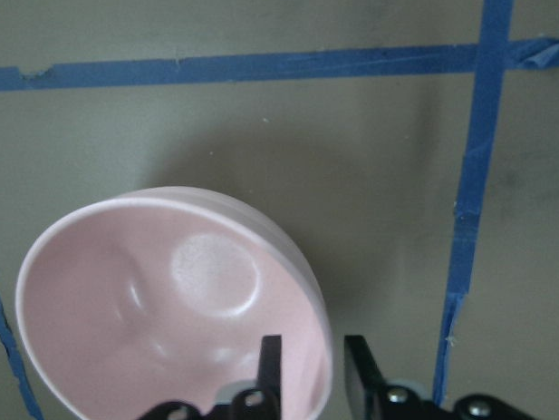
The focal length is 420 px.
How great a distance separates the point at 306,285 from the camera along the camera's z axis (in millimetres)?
139

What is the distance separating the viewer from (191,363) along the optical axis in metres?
0.204

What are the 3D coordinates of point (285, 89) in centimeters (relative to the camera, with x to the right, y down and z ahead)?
(0.2, -4.7, 16.6)

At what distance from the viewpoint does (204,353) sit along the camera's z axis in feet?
0.676

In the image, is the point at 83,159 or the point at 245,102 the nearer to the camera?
the point at 245,102

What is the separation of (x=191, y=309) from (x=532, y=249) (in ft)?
0.512

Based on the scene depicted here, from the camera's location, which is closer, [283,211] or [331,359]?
[331,359]

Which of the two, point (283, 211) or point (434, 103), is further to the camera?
point (283, 211)

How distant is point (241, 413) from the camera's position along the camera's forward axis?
10.7 cm

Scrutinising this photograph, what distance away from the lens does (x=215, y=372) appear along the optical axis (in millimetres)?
203

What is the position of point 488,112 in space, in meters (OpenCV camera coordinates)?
(0.079, -0.037, 0.158)

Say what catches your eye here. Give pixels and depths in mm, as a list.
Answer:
- bowl (153,309): 203 mm

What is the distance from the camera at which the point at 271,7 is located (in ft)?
0.508

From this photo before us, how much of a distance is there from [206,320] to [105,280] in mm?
51

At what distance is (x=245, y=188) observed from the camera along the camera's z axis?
0.605ft

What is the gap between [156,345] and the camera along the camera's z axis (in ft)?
0.663

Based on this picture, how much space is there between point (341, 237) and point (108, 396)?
0.400ft

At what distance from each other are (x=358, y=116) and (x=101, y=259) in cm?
12.4
